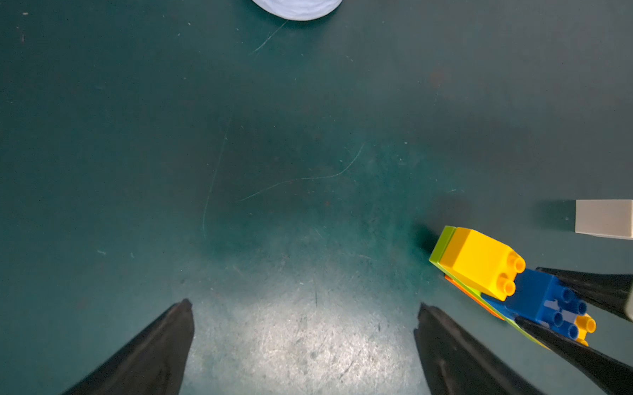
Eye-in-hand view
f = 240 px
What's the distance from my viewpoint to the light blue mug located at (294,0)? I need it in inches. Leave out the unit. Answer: 6.4
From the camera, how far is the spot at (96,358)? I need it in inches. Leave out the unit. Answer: 5.8
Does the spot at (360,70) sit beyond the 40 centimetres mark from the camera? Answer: Nope
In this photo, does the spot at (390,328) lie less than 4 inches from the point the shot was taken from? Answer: Nope
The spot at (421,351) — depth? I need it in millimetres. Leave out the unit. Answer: 102
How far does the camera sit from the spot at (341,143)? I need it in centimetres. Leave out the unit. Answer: 19.3
